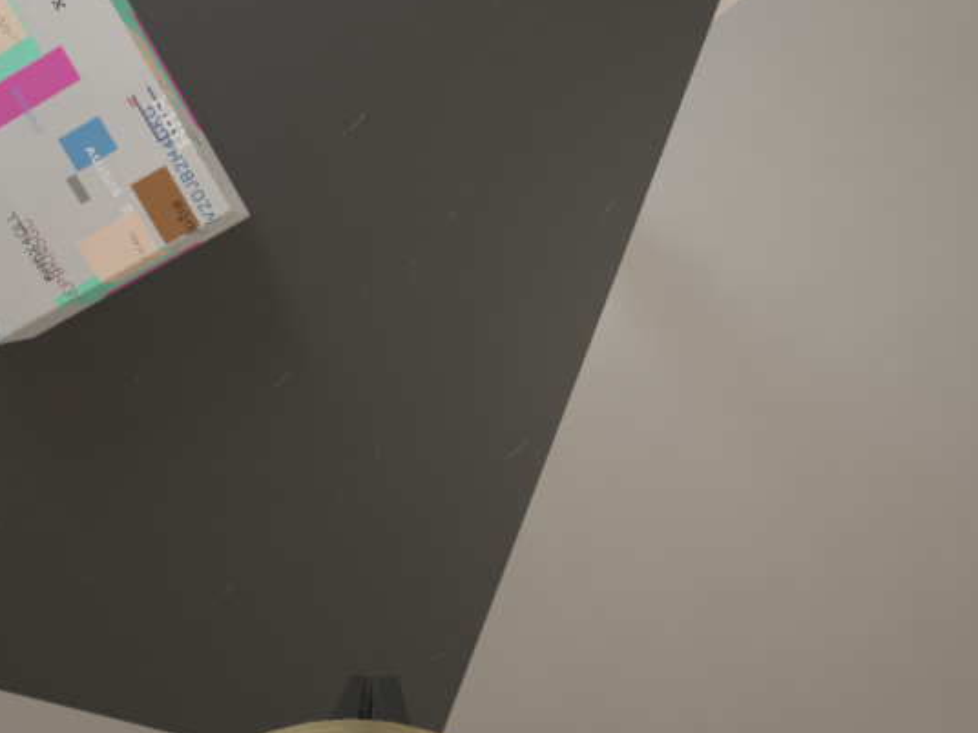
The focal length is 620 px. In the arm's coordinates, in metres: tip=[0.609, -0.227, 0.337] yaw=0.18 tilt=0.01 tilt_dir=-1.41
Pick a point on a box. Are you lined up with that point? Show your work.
Box: pixel (26, 134)
Spot straight below the gripper: (401, 426)
Offset right in the picture: about -0.202 m
Offset up in the picture: about 0.174 m
Picture right, in the arm's axes = (cos(yaw), sin(yaw)) = (cos(0.18), sin(0.18)) = (0.984, 0.179)
Picture up, in the arm's axes = (-sin(yaw), cos(yaw)) = (-0.179, 0.984)
Move = offset right * picture right + offset up * picture up = -0.202 * (0.984, 0.179) + 0.174 * (-0.179, 0.984) = (-0.230, 0.135) m
New position = tip + move = (0.609, -0.227) + (-0.230, 0.135) = (0.379, -0.092) m
Distance to move = sqrt((-0.230)^2 + 0.135^2) = 0.267 m
Lined up (within 0.02 m)? 0.267 >= 0.02, so no
